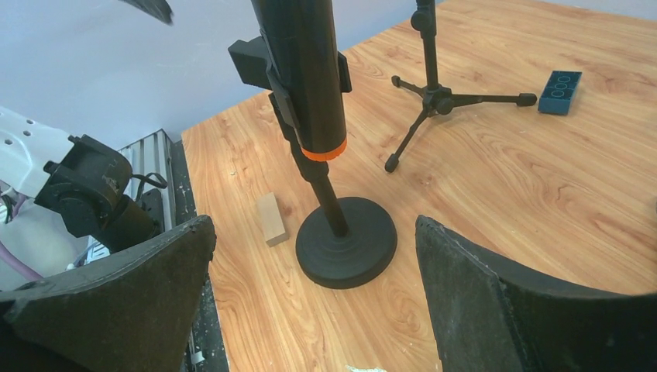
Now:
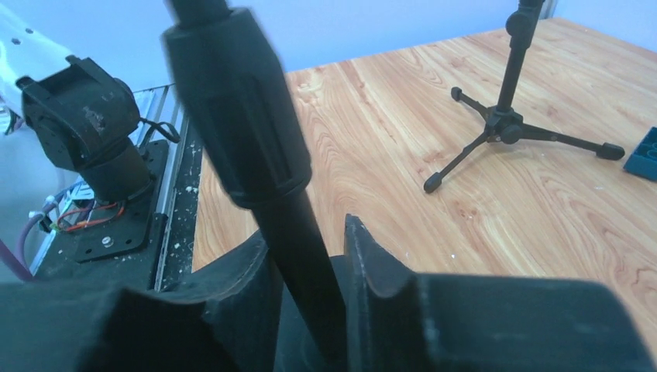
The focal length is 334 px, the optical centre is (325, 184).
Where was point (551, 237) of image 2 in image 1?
[492, 181]
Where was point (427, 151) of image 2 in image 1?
[382, 137]
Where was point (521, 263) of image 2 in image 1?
[472, 208]
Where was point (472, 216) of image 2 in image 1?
[429, 182]
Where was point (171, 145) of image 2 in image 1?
[162, 191]
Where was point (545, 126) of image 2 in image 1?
[472, 91]
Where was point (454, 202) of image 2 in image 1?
[412, 174]
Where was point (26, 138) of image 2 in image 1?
[25, 222]
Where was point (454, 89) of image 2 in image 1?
[393, 78]
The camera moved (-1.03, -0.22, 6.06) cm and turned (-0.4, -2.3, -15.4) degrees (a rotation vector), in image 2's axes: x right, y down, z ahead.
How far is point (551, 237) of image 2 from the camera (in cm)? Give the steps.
In image 1: (492, 181)
Lens distortion: small
Corrected for the turn = (492, 181) rotated by (0.4, 2.3, 15.4) degrees = (504, 226)
Parallax in x = 504 − 551 = -47 px
Pixels from centre = 504 − 325 = 179 px
Depth = (focal length × move right − pixels from centre × move ahead) / parallax = (334 × (-1.03) − 179 × 6.06) / (-47) = (-344.02 − 1084.74) / (-47) = -1428.76 / (-47) = 30.4 cm
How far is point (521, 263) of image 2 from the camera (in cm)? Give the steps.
In image 1: (472, 208)
Lens distortion: small
Corrected for the turn = (472, 208) rotated by (0.4, 2.3, 15.4) degrees = (476, 247)
Parallax in x = 476 − 521 = -45 px
Pixels from centre = 476 − 325 = 151 px
Depth = (focal length × move right − pixels from centre × move ahead) / parallax = (334 × (-1.03) − 151 × 6.06) / (-45) = (-344.02 − 915.06) / (-45) = -1259.08 / (-45) = 28.0 cm
